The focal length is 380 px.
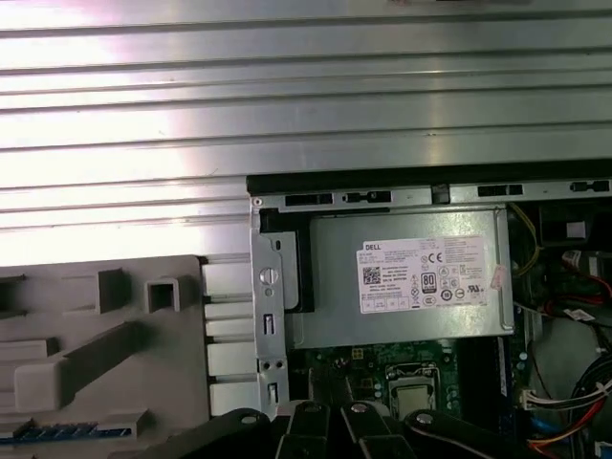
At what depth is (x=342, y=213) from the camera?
223 mm

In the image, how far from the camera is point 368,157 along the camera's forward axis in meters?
0.384

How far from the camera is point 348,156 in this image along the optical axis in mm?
384

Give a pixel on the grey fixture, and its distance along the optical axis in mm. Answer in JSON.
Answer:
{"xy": [106, 355], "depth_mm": 303}

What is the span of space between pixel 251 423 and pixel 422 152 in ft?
1.128

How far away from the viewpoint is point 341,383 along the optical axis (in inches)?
5.56

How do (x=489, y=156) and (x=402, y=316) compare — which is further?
(x=489, y=156)

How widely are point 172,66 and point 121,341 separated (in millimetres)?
271

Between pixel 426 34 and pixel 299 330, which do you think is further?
pixel 426 34

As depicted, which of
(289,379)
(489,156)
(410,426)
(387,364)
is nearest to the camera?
(410,426)

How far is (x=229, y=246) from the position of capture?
37.8 centimetres

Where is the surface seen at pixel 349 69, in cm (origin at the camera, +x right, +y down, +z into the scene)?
(4.6, -16.9, 38.6)

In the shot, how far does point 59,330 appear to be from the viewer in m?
0.364

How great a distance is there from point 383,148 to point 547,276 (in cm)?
20.6

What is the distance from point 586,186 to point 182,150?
0.334 meters

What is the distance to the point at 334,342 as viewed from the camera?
0.732 ft

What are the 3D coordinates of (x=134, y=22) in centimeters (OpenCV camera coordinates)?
(-17.3, -21.6, 38.1)

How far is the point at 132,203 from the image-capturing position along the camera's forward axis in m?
0.377
